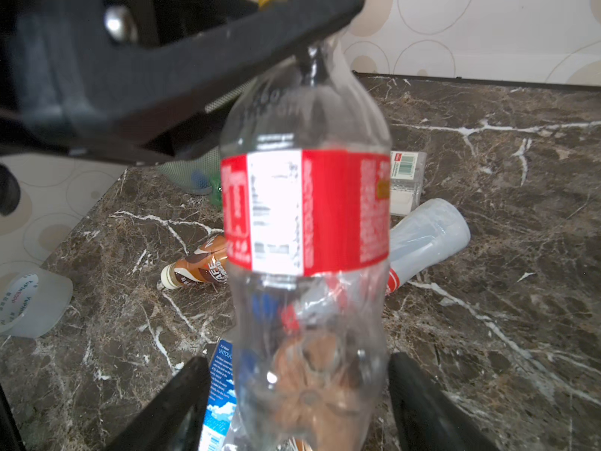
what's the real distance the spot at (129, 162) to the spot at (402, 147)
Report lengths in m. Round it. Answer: 0.36 m
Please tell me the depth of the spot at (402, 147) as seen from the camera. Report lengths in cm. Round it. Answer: 37 cm
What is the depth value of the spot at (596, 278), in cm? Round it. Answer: 23 cm
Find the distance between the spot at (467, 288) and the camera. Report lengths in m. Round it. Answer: 0.26 m
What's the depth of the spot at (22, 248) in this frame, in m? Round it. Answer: 0.50 m
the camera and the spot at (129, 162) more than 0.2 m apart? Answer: Nope
